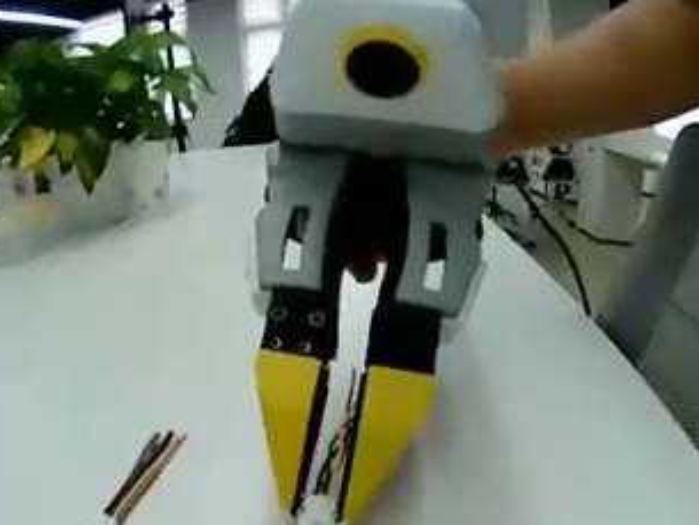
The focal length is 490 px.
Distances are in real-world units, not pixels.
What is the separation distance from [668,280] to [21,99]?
29.14 inches

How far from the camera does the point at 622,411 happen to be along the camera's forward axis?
221 mm

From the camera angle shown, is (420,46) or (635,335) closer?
(420,46)

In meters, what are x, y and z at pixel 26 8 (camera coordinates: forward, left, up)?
(4.099, 3.497, 3.196)

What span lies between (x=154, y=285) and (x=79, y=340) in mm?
104

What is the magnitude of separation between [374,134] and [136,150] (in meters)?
0.581

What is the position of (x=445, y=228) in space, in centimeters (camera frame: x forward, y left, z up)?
(16.9, -3.4, 1.3)

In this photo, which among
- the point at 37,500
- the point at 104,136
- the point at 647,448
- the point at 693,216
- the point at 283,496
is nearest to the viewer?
the point at 283,496

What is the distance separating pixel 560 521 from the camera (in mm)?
156

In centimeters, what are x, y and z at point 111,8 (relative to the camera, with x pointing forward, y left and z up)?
(499.1, 282.5, 339.7)

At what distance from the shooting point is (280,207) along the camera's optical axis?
170 mm

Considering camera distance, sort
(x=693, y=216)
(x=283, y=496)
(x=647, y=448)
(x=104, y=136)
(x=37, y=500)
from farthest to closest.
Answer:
(x=104, y=136) → (x=693, y=216) → (x=647, y=448) → (x=37, y=500) → (x=283, y=496)

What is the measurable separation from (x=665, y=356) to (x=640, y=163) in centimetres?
359.0

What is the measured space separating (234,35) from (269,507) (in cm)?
607.6

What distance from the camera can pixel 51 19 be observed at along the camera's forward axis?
463.9 centimetres

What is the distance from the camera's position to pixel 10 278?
18.69 inches

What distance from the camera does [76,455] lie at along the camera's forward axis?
7.60 inches

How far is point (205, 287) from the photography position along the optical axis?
0.393 metres

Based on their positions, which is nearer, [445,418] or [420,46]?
[420,46]

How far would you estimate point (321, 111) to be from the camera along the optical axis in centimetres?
15.6

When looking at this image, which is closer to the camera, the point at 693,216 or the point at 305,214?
the point at 305,214

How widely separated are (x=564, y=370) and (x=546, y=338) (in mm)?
41

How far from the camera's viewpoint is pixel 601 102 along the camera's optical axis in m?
0.270
